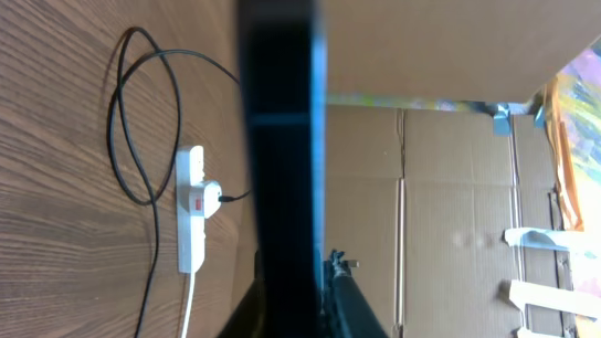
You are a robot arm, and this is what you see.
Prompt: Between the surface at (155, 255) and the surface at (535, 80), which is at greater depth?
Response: surface at (535, 80)

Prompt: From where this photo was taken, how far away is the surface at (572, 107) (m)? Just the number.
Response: 1.030

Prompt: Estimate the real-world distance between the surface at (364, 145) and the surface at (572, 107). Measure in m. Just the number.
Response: 0.609

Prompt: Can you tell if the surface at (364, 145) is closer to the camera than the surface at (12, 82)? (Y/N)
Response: N

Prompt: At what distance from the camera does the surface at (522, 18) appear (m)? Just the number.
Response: 0.665

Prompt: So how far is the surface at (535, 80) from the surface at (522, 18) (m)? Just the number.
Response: 0.253

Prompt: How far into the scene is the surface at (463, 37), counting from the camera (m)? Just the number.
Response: 0.730

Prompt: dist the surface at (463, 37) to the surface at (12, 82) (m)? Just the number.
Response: 0.753

